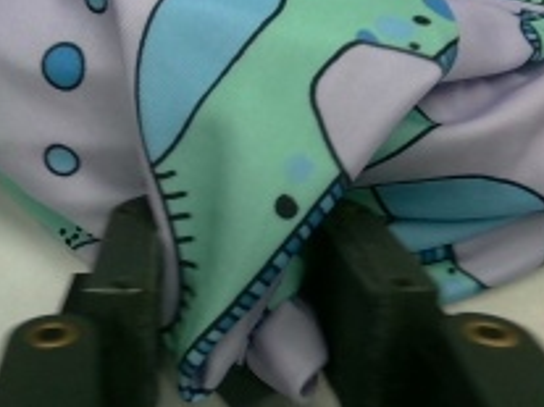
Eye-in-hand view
Q1. Tell me how far into the scene the seahorse cloth at (366, 48) sits, measured from the camera. [inches] A rough figure will do. Reply in plain English.
A1. The camera is separated from the seahorse cloth at (366, 48) by 3in.

Q2. What's the distance from my viewpoint to the surface at (311, 185) (inches)? A rough figure will do. Reply in plain English.
A2. The camera is separated from the surface at (311, 185) by 3in.

Q3. Which lies at a shorter distance from the camera: the surface at (513, 140) or the surface at (274, 145)? Reply in plain English.
A3. The surface at (513, 140) and the surface at (274, 145) differ in depth, and the closer of them is the surface at (274, 145).

Q4. For the surface at (222, 292) and the surface at (500, 192), whose distance to the camera is larger? Reply in plain English.
A4. Out of the surface at (222, 292) and the surface at (500, 192), the one further from the camera is the surface at (500, 192).

Q5. For the log: distance between the surface at (219, 129) and the surface at (513, 140) (inches)? A rough figure will do. Reply in plain English.
A5. The actual distance between the surface at (219, 129) and the surface at (513, 140) is close to 2in.

